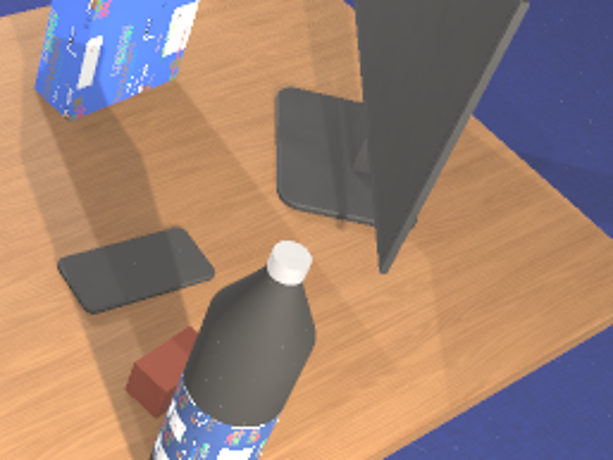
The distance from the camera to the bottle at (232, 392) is 0.97 m.
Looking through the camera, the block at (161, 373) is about 1.15 m away.
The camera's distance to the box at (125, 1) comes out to 1.35 m.
